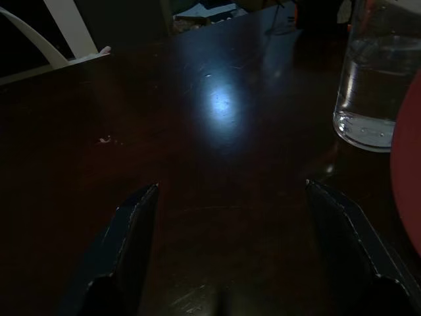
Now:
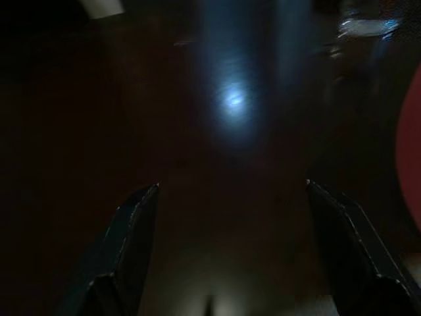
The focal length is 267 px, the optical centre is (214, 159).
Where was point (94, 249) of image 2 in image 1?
on the gripper
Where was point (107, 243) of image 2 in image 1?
on the gripper
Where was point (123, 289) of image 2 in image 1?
on the gripper
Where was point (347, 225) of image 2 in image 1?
on the gripper
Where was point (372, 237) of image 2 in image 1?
on the gripper
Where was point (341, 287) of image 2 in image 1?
on the gripper
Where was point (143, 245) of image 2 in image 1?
on the gripper
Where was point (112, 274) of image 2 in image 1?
on the gripper
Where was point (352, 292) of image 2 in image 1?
on the gripper
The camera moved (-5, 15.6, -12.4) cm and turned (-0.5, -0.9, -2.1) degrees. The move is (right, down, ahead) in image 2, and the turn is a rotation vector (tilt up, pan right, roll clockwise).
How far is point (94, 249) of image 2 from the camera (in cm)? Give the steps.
Match in image 1: it moves with the camera, so can't triangulate
Depth by eye ~ 6.9 cm
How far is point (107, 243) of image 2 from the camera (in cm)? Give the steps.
Match in image 1: it moves with the camera, so can't triangulate
Depth by eye ~ 7.0 cm
